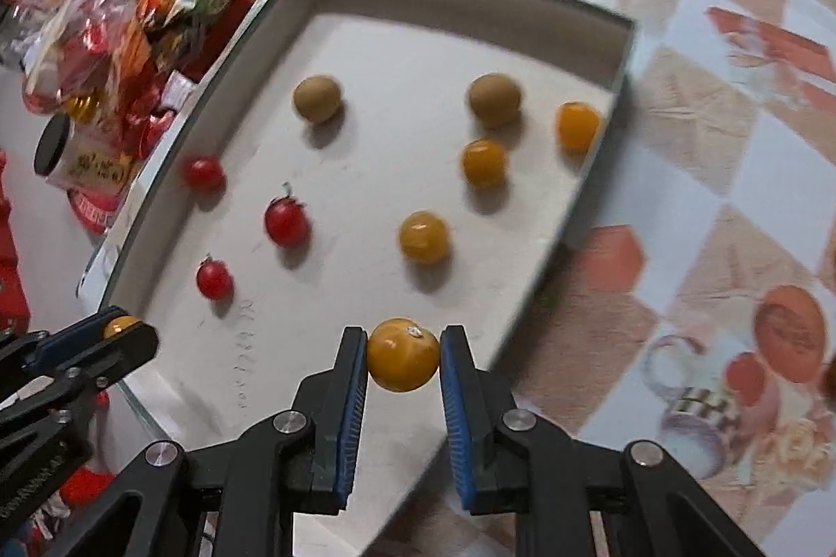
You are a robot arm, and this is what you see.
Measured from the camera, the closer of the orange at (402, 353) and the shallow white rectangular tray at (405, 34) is the orange.
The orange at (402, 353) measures 0.021 metres across.
